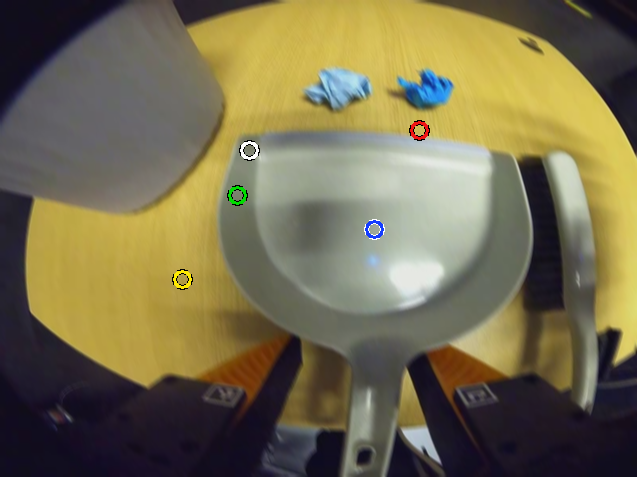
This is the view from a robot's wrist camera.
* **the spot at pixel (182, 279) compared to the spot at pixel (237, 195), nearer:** The spot at pixel (237, 195)
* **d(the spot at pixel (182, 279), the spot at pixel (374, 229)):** 0.14 metres
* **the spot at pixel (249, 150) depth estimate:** 0.15 metres
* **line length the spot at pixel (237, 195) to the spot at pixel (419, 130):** 0.14 metres
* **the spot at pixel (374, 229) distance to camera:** 0.15 metres
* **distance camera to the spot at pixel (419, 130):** 0.16 metres
